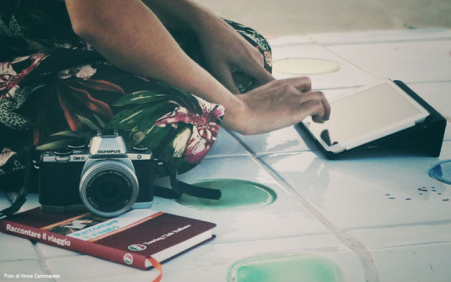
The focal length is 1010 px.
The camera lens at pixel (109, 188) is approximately 0.063 meters in width.
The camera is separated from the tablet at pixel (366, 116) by 1.376 meters.
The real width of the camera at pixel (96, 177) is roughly 0.129 meters.
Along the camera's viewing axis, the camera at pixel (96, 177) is 1.132 meters out.
